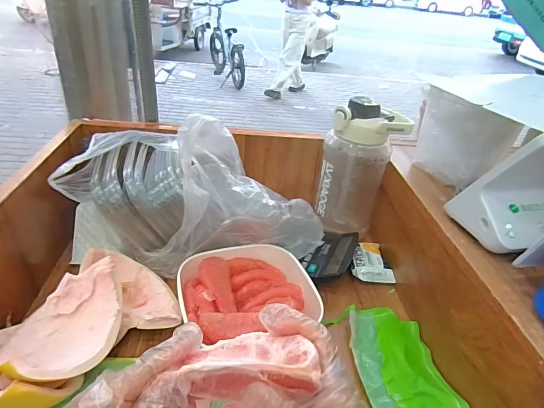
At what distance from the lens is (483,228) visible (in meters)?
0.408

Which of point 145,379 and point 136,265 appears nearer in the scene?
point 145,379

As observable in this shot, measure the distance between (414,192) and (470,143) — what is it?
0.111m

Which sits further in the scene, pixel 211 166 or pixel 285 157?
pixel 285 157

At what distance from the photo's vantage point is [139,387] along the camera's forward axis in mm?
245

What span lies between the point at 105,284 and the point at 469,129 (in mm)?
523

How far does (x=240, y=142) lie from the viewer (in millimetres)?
634

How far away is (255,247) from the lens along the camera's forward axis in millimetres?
534

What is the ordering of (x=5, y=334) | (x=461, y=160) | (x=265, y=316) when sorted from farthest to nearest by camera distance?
(x=461, y=160) → (x=5, y=334) → (x=265, y=316)

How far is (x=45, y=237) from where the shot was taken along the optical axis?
1.731 ft

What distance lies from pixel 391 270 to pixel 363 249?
2.06 inches

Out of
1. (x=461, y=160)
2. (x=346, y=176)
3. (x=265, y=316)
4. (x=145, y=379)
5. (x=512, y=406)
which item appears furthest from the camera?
(x=346, y=176)

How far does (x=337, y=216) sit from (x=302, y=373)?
405mm

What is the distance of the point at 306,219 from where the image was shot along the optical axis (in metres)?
0.555

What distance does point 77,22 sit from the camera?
22.52 inches

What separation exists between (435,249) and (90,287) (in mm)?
416

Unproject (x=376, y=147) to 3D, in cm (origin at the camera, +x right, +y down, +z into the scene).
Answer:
(15.9, -8.7, 56.7)

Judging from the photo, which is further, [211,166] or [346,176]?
[346,176]

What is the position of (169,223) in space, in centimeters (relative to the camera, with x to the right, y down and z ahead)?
(-13.8, 2.7, 50.2)

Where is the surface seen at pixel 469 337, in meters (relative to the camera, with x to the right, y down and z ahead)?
(0.210, 0.142, 0.393)

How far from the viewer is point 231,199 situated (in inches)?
17.55

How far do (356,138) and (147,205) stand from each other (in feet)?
1.040

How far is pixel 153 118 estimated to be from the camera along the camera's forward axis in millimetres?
637
